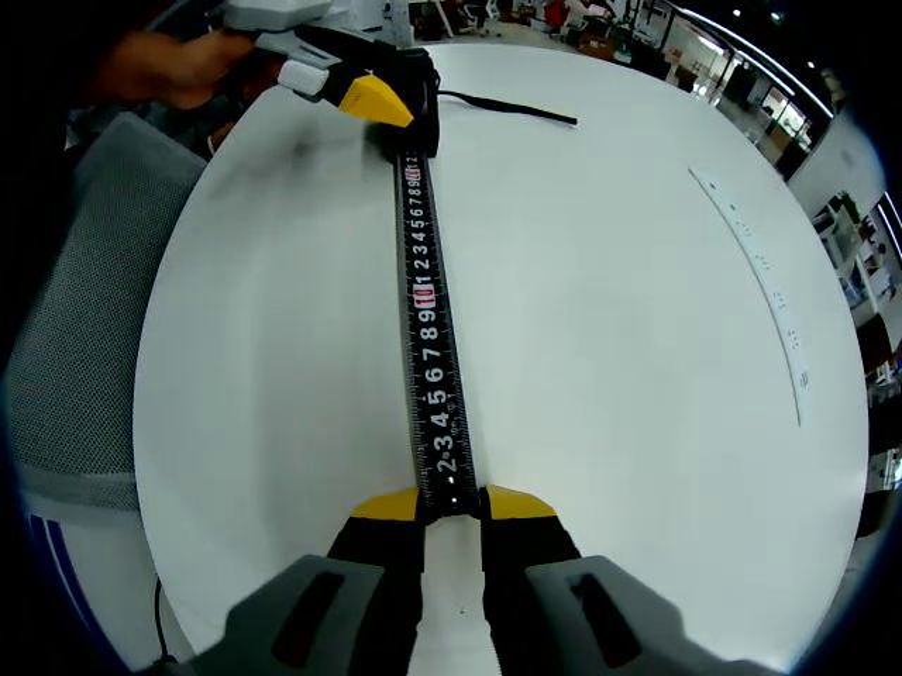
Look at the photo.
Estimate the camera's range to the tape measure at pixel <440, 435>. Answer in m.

0.116 metres.

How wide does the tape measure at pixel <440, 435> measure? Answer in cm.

2.2 centimetres.

